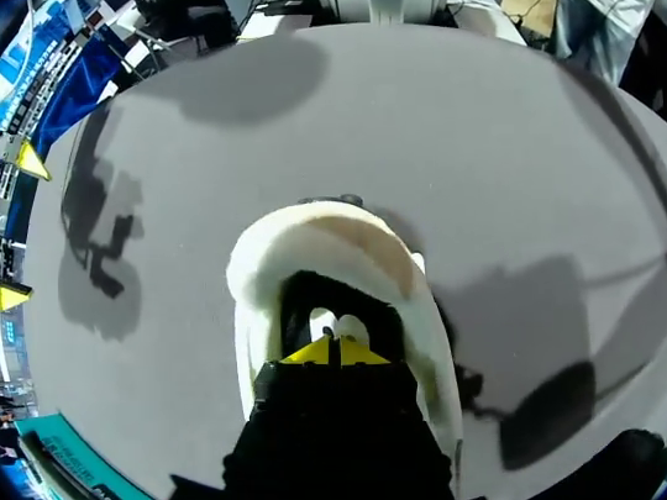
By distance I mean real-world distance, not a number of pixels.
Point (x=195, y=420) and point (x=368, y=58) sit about 37 cm from each other.
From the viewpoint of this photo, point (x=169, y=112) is 23 cm away.
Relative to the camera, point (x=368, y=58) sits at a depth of 20 cm.
